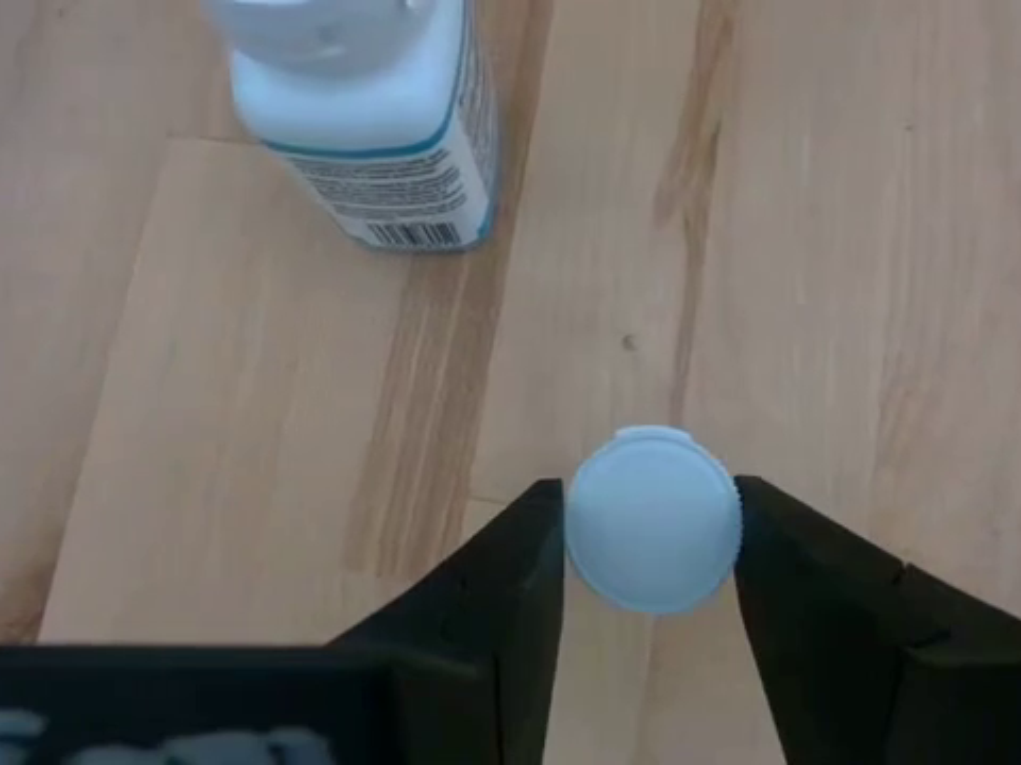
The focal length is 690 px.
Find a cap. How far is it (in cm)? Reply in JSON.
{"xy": [651, 500], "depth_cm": 9.8}
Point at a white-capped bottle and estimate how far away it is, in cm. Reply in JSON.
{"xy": [358, 73], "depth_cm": 10.6}
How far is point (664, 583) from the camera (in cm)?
9.7
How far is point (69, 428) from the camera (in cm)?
16.5
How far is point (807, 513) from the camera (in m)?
0.090
